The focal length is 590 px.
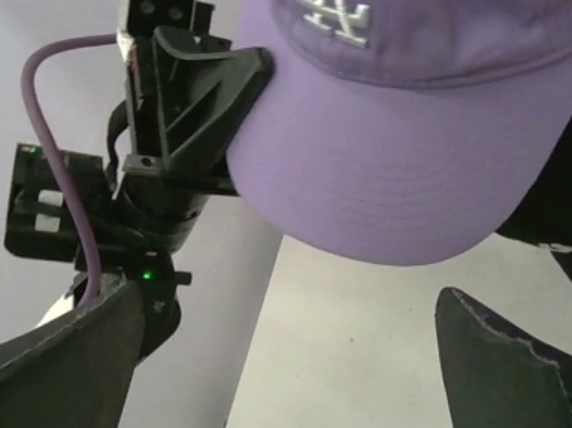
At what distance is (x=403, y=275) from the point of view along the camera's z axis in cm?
69.6

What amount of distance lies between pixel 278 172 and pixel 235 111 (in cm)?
3.8

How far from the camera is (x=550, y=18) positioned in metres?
0.19

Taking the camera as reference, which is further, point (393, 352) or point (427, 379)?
point (393, 352)

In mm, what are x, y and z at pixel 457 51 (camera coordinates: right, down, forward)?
(60, -56, 202)

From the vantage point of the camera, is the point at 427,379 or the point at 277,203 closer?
the point at 277,203

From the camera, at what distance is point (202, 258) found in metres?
0.97

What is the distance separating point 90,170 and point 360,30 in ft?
0.73

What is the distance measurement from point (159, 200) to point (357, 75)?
0.595 feet

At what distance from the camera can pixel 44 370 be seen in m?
0.10

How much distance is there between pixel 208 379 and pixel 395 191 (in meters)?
0.83

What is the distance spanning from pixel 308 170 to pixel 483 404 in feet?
0.50

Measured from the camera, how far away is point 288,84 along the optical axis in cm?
24.8

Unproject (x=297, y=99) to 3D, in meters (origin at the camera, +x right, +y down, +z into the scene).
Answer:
(0.005, -0.048, 0.245)

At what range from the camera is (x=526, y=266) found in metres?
0.55

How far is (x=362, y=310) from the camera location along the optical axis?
74.0cm

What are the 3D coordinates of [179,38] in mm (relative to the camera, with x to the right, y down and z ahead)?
(-61, -102, 344)

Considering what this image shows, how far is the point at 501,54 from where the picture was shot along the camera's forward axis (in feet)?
0.65

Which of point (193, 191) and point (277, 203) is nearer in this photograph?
point (277, 203)

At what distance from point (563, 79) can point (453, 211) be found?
0.06 metres

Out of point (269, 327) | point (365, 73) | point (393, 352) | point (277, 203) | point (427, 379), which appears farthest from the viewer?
point (269, 327)

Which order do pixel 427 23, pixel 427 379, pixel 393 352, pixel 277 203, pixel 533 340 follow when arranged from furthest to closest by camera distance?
pixel 393 352 → pixel 427 379 → pixel 277 203 → pixel 427 23 → pixel 533 340

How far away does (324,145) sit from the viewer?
0.781 feet
